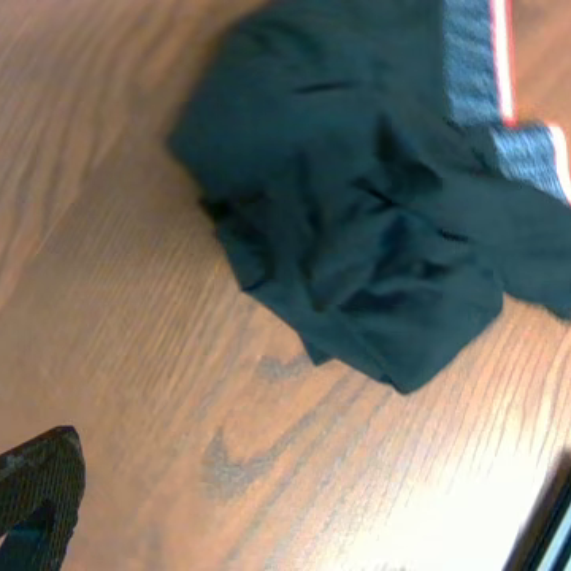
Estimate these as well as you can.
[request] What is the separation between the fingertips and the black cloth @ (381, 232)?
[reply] 23.4cm, roughly.
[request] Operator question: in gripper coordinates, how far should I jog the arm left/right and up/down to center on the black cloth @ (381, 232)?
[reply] You'd move 2.6cm to the right and 3.2cm down.
